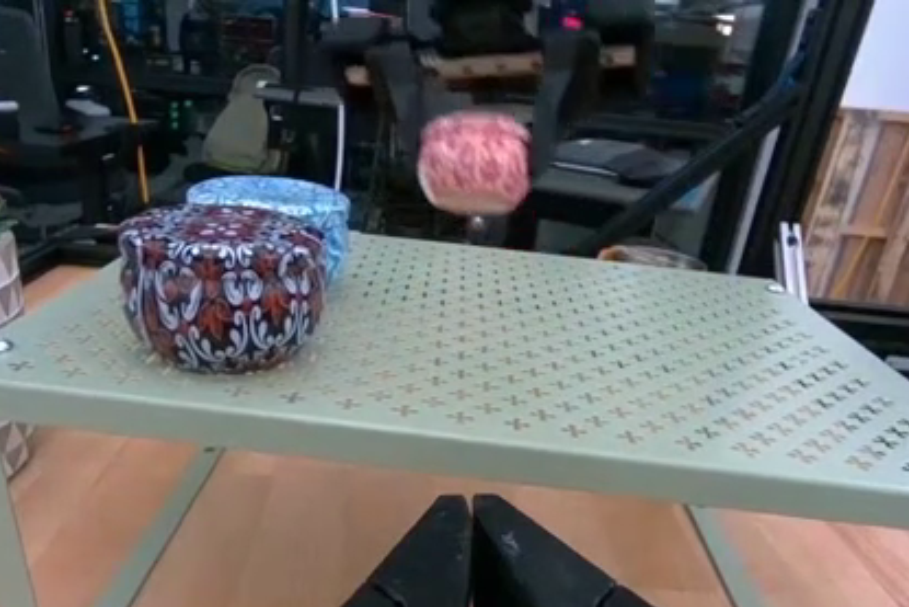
[INFO] fingertips to the purple patterned holder located at (224, 261) along approach axis: 87mm.
[INFO] finger alignment to the purple patterned holder located at (224, 261): Left 55mm and up 27mm.
[INFO] remaining stroke from the jaw tips to the blue holder located at (307, 200): 163mm.
[INFO] sideways alignment to the blue holder located at (307, 200): Left 43mm.
